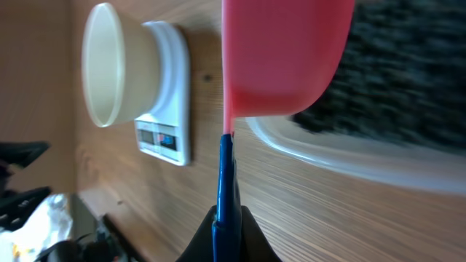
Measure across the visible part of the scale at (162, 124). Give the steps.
Real size ≈ 21.6 cm
Opposite edges: (161, 21), (162, 158)
Size in pixels = sqrt((162 - 161)^2 + (158 - 21)^2) = 137 px
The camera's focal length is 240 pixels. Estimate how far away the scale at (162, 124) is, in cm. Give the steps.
Distance from the camera = focal length * real size / size in pixels = 240 * 21.6 / 137 = 37.8 cm
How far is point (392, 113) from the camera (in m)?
0.146
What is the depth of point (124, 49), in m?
0.274
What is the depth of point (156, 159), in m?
0.452
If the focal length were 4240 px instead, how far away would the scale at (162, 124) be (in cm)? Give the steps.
Distance from the camera = focal length * real size / size in pixels = 4240 * 21.6 / 137 = 668.5 cm
